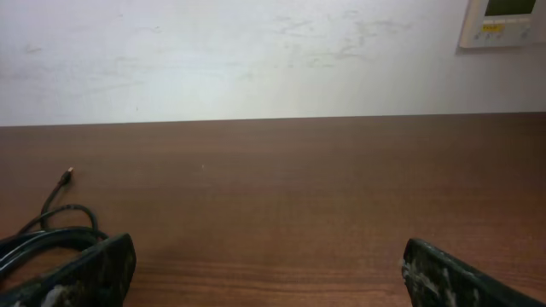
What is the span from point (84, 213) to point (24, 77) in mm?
456

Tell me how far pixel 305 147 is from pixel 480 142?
0.311 m

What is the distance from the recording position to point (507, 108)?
593mm

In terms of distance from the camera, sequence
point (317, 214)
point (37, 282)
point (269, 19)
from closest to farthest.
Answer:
1. point (37, 282)
2. point (317, 214)
3. point (269, 19)

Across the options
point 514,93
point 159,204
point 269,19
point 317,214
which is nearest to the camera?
point 317,214

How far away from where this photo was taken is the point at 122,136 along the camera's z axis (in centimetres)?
59.5

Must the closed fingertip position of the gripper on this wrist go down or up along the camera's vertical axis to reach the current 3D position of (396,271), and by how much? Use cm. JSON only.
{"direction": "down", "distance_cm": 8.5}

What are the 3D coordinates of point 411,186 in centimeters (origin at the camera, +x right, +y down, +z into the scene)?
(20.1, 4.8, 39.3)

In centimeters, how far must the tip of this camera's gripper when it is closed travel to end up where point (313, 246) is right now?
23.1

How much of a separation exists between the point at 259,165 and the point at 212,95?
0.772 feet

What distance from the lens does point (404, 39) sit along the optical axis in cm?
54.0

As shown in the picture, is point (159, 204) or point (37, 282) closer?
point (37, 282)

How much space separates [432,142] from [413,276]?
1.582 feet

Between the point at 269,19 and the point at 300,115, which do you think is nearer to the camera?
the point at 269,19

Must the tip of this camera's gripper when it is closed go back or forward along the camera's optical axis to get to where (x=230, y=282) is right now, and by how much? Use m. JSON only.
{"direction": "forward", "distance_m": 0.180}

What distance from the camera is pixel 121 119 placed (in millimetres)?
653

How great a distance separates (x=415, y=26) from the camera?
1.732 ft

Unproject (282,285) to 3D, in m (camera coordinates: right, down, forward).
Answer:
(0.012, 0.130, 0.269)

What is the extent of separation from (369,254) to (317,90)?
0.387 metres

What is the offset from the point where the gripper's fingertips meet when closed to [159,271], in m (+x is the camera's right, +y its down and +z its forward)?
(-0.117, 0.091, 0.195)

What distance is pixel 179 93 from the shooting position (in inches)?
24.23

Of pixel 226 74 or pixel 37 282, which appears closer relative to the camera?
pixel 37 282

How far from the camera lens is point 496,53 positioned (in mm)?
540

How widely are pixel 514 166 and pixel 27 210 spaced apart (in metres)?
0.725

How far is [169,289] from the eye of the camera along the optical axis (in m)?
0.271

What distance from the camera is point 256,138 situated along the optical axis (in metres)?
0.549

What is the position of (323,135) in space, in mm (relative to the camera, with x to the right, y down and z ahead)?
(105, -34, 549)
